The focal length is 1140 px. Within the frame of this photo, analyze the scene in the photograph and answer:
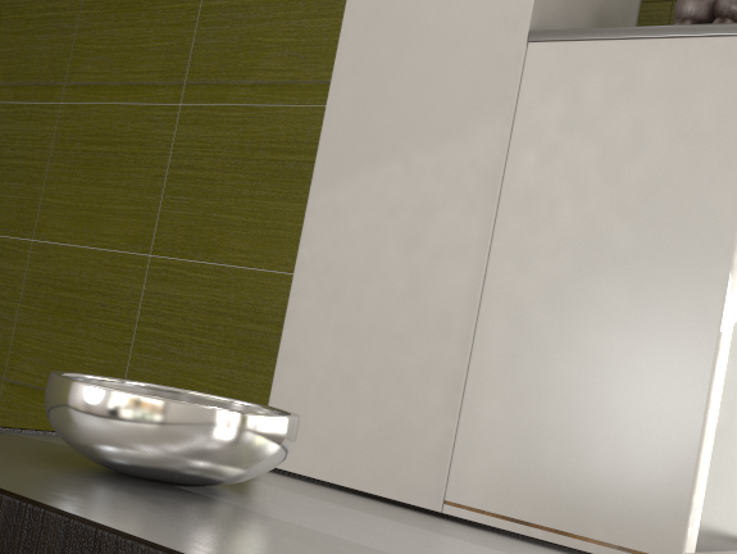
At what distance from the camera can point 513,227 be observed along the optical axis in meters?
2.38

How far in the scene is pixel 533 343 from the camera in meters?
2.30

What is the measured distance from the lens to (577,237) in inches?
89.8

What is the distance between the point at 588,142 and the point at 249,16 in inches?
43.1

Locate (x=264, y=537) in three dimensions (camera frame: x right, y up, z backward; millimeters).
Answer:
(-100, -253, -1101)

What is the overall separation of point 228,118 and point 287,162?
26 centimetres

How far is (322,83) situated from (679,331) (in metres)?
1.12

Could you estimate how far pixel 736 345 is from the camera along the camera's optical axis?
2.13 meters

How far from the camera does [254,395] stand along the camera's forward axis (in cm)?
274

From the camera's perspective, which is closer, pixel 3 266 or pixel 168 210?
pixel 168 210

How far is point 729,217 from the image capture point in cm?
209

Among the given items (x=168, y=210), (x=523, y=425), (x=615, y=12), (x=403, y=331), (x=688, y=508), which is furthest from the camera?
(x=168, y=210)

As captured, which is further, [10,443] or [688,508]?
[688,508]

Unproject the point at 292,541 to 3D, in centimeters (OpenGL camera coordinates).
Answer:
(-7, -26, -111)

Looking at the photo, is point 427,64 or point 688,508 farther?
point 427,64

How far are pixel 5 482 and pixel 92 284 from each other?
207cm

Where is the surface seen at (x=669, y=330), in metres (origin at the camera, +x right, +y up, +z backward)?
(0.57, -0.10, -2.12)

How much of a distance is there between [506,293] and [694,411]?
48cm

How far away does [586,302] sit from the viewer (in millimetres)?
2241

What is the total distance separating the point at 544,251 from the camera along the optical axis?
232 centimetres

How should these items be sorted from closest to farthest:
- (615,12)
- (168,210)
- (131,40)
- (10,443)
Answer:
(10,443) → (615,12) → (168,210) → (131,40)

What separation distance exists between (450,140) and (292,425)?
4.11 feet

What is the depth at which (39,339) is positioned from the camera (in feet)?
10.8
